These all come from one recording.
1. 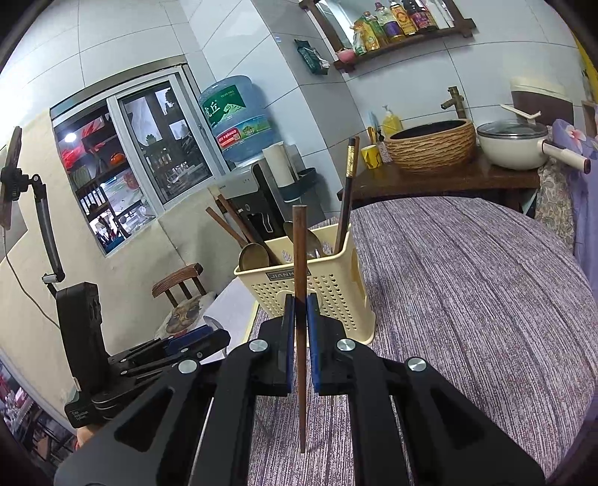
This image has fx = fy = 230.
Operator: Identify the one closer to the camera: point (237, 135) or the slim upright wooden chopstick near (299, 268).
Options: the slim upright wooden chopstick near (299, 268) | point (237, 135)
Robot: the slim upright wooden chopstick near (299, 268)
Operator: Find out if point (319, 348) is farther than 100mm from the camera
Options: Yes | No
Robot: No
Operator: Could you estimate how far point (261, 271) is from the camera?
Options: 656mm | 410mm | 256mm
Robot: 256mm
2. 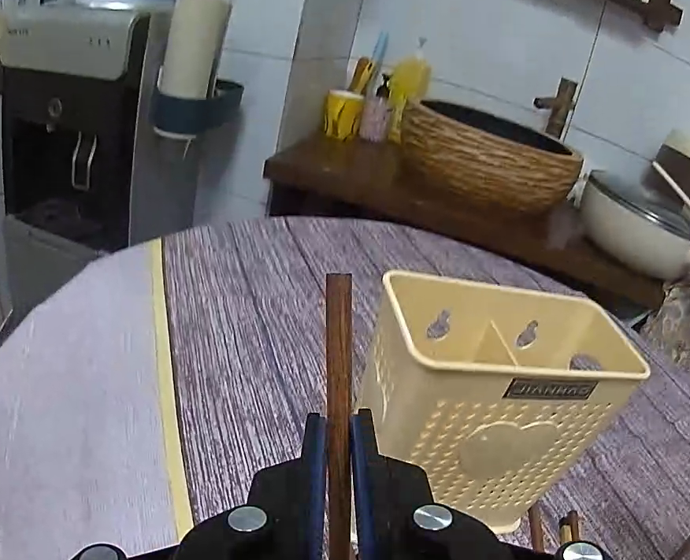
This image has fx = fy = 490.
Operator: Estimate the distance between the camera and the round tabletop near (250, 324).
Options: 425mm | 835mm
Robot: 425mm
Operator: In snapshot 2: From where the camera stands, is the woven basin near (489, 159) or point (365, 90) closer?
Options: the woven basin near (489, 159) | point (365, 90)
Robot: the woven basin near (489, 159)
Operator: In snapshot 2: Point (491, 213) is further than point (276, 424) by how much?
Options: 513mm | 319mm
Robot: 513mm
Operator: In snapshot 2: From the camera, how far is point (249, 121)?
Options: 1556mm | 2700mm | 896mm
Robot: 896mm
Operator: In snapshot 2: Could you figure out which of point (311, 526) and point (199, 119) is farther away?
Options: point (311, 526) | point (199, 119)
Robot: point (199, 119)
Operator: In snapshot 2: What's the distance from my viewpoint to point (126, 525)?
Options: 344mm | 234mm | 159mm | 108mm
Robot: 234mm
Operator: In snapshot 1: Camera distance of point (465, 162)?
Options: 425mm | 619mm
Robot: 619mm
